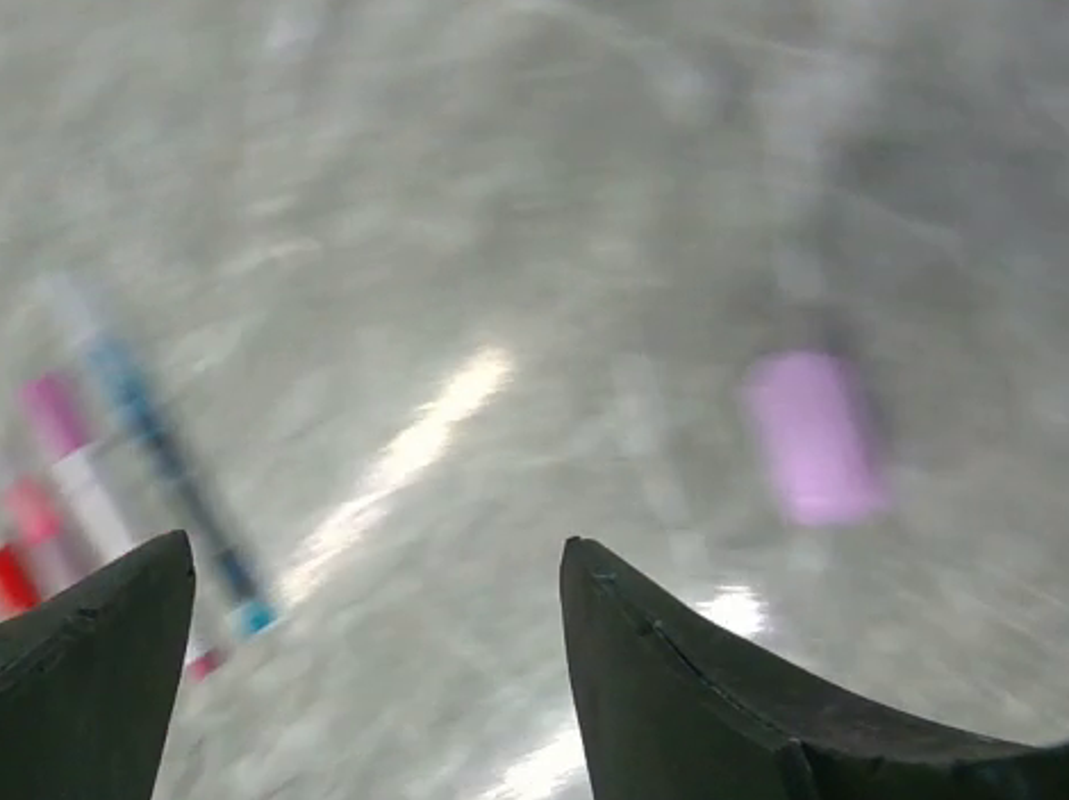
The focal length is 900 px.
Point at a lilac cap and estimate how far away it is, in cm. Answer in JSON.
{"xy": [51, 405], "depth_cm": 32.7}
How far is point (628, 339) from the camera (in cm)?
24.6
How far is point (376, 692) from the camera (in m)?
0.30
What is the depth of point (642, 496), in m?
0.25
